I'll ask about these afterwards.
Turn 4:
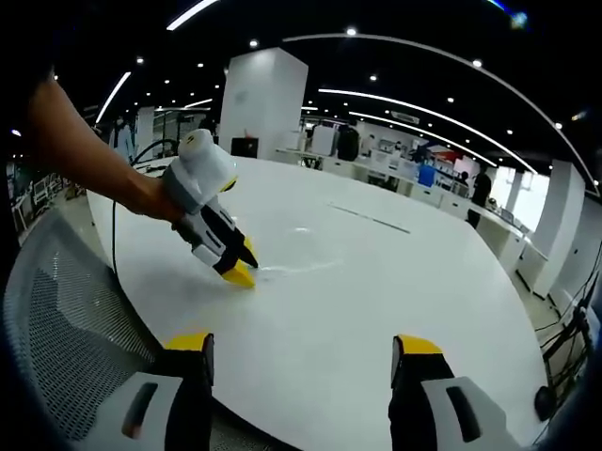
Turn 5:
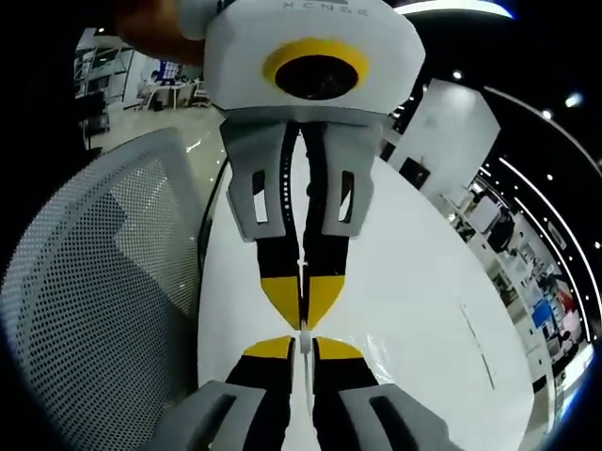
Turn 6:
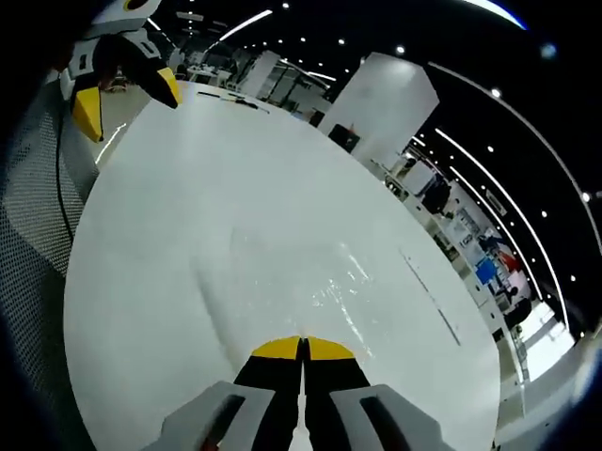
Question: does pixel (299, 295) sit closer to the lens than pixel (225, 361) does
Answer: No.

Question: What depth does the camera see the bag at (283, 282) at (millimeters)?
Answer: Its depth is about 206 millimeters.

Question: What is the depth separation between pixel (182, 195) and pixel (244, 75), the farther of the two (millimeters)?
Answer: Pixel (244, 75) is 3729 millimeters farther back.

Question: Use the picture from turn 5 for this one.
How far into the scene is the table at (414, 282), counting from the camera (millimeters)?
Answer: Somewhere near 384 millimeters.

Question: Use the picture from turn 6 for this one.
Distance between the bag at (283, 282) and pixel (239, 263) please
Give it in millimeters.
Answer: Roughly 50 millimeters in a straight line.

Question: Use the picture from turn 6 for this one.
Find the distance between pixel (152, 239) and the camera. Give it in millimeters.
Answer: I'd estimate 151 millimeters.

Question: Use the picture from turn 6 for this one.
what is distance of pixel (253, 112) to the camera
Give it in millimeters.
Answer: It's 770 millimeters away.

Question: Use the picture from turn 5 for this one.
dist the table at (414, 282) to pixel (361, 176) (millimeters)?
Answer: roughly 382 millimeters

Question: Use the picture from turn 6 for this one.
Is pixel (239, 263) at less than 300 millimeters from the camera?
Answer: Yes.

